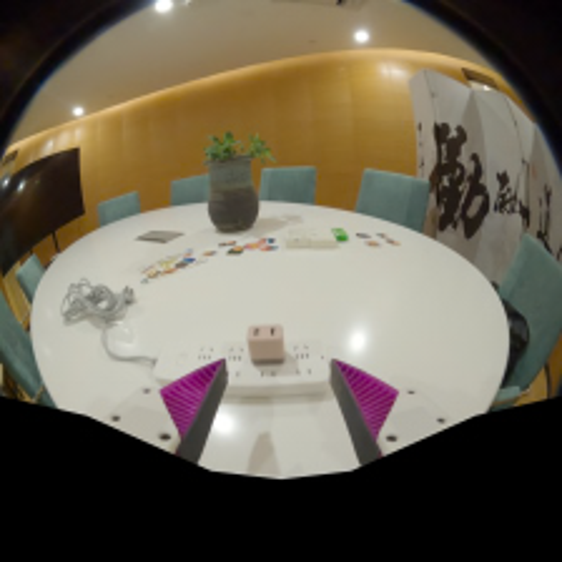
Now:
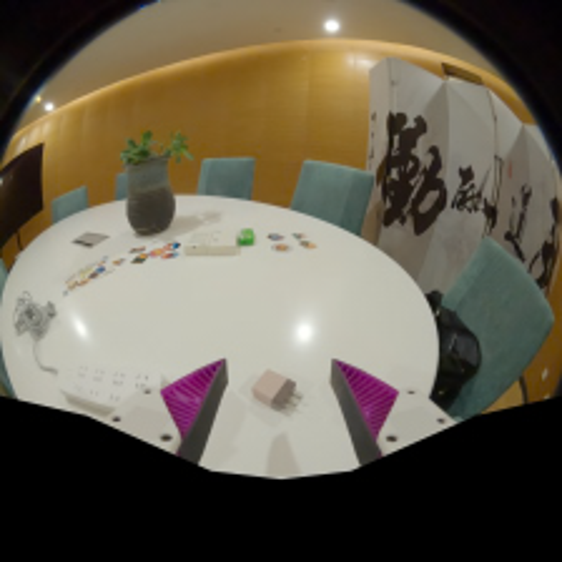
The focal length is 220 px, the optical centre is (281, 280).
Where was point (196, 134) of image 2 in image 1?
[246, 146]
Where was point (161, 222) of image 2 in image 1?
[248, 219]
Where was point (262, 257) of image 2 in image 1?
[359, 251]
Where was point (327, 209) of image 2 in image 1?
[390, 215]
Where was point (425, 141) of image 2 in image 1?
[467, 149]
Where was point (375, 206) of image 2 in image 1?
[430, 213]
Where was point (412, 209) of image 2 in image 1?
[462, 214]
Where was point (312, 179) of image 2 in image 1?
[373, 187]
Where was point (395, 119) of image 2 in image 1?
[440, 129]
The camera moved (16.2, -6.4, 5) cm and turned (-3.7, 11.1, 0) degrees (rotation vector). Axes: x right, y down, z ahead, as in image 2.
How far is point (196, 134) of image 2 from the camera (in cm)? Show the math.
In image 1: (246, 146)
Lens distortion: too large to triangulate
Depth ~ 225.6 cm
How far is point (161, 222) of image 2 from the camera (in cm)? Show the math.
In image 1: (248, 219)
Lens distortion: too large to triangulate
Depth ~ 68.5 cm
